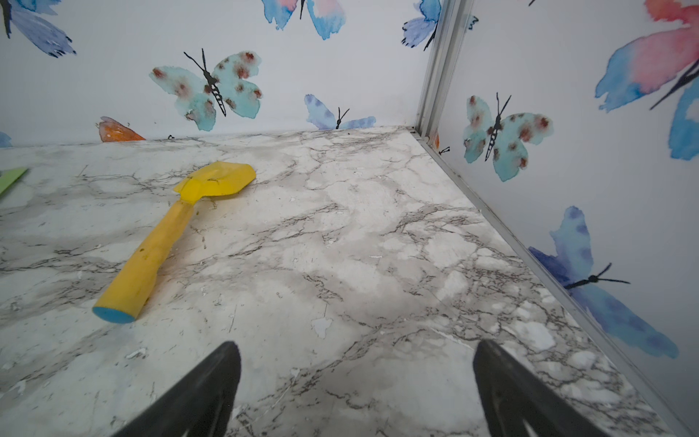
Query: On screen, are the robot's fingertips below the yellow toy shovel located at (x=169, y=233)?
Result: yes
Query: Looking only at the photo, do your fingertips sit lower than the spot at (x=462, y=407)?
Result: no
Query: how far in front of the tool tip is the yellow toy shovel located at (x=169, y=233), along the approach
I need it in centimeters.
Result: 11.8
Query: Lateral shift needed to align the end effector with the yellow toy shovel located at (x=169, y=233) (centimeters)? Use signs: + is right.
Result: -15.7
